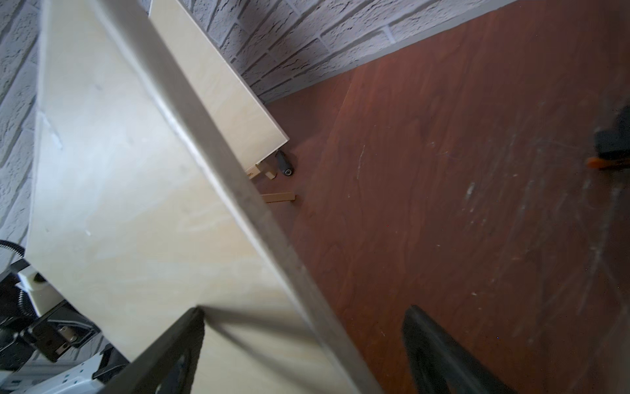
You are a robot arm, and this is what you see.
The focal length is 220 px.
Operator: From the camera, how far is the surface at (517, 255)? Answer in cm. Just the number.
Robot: 15.9
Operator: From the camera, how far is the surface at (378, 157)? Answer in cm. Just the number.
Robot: 29.7
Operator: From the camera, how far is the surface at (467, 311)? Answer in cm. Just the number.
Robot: 17.1
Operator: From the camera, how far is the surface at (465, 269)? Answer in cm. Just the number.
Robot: 18.1
